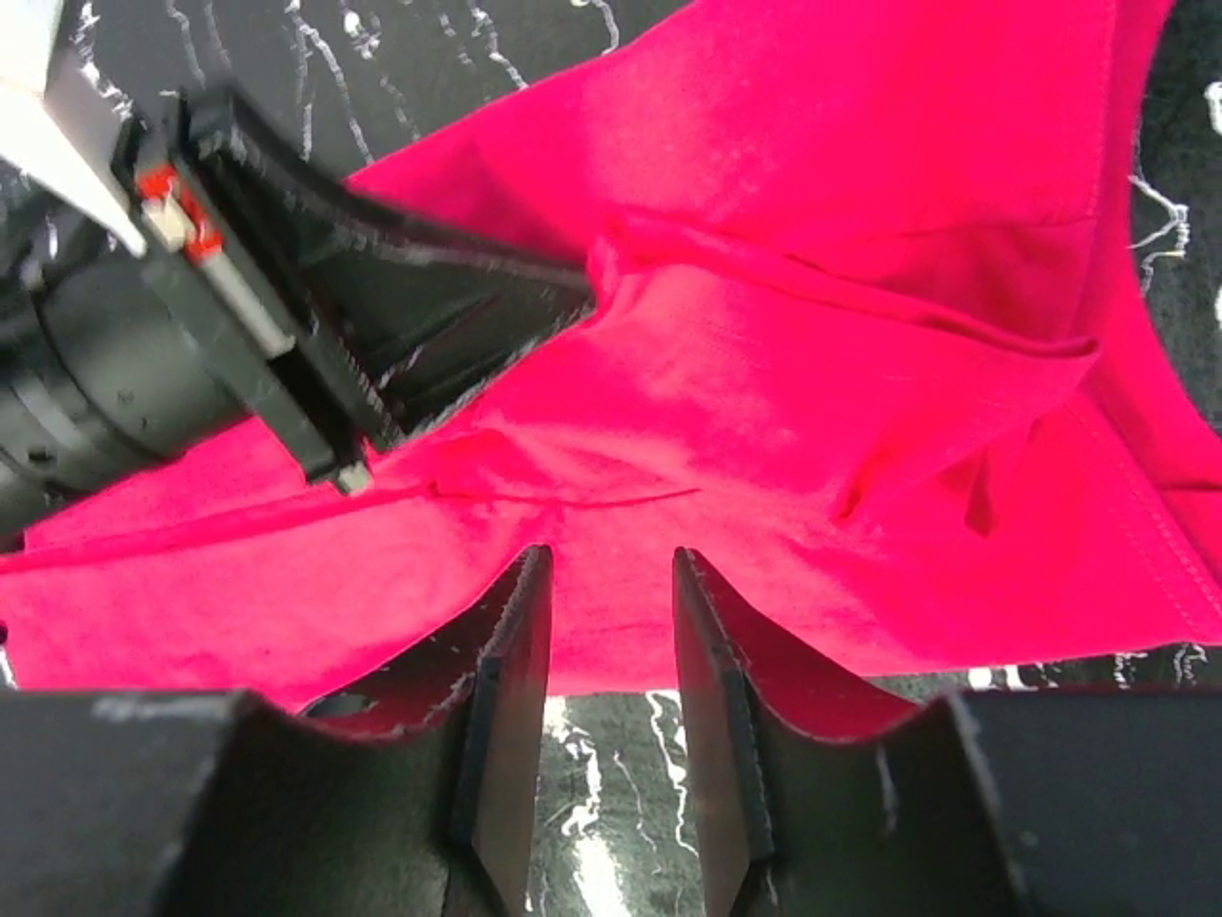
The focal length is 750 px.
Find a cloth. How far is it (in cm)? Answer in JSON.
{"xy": [867, 373], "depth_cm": 20.4}
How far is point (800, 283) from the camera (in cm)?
22.3
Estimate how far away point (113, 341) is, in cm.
18.0
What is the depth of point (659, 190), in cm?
23.4
